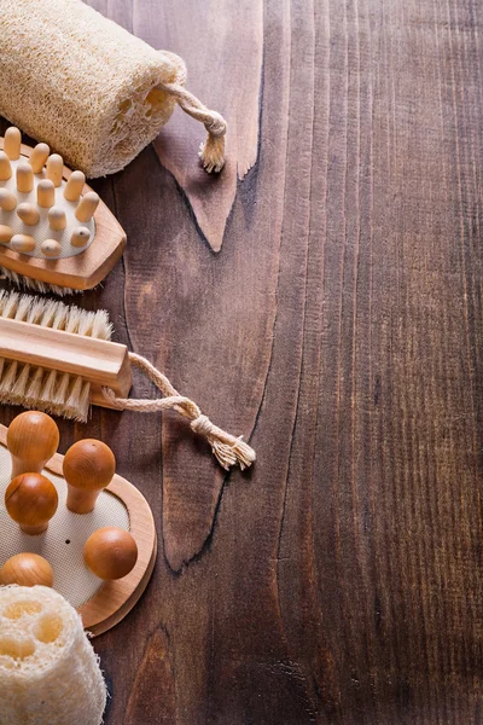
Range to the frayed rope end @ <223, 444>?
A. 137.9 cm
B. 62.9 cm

B

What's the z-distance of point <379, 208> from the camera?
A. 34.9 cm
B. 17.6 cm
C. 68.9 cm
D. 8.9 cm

C

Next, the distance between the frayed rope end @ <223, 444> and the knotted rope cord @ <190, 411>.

2.4 cm.

